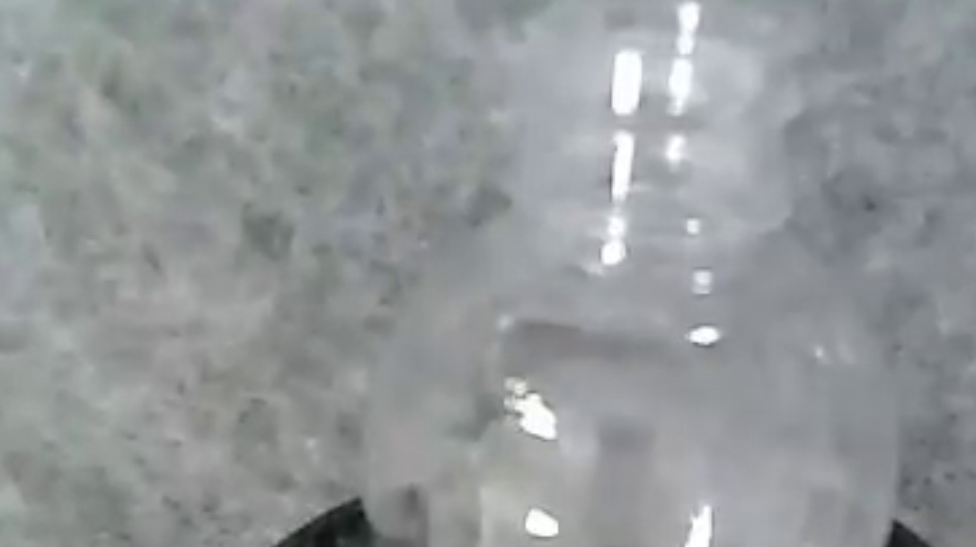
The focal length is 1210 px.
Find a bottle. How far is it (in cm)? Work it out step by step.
Pixel: (632, 413)
Endpoints: (368, 491), (893, 491)
Size in pixels = 893 - 368 = 525 px
Real size: about 5.3 cm
Distance = focal length * real size / size in pixels = 1210 * 5.3 / 525 = 12.2 cm
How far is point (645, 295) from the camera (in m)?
0.113
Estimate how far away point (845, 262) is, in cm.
11.6
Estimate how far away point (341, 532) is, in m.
0.123
